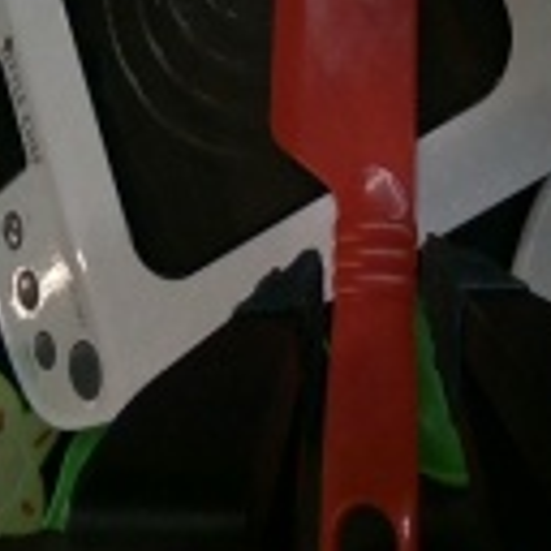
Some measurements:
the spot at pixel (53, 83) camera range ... 0.201 m
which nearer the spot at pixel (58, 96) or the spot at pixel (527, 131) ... The spot at pixel (527, 131)
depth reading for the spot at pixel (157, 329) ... 0.193 m
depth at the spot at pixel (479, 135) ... 0.170 m
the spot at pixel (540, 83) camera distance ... 0.166 m
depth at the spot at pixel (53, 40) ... 0.201 m
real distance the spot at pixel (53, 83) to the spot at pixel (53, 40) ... 0.010 m
